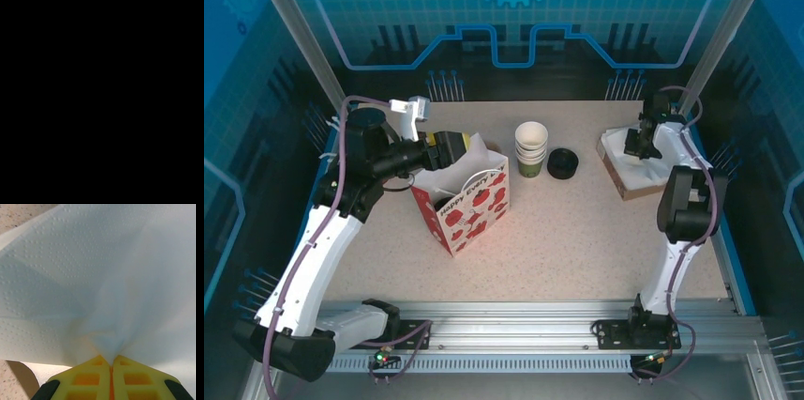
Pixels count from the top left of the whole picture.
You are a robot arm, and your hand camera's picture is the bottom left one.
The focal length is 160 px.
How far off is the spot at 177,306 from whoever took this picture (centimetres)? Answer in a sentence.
Along the camera's viewing axis, the spot at 177,306 is 15.3 cm out.
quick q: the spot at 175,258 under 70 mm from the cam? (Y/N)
N.
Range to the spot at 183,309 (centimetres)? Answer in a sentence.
The camera is separated from the spot at 183,309 by 15.5 cm.
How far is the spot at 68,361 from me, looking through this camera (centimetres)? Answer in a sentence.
The distance from the camera to the spot at 68,361 is 10.0 cm.
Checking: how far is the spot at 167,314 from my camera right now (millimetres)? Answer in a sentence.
Along the camera's viewing axis, the spot at 167,314 is 150 mm out.
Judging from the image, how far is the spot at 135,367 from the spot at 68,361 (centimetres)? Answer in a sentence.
The vector from the spot at 135,367 to the spot at 68,361 has a length of 4.6 cm.
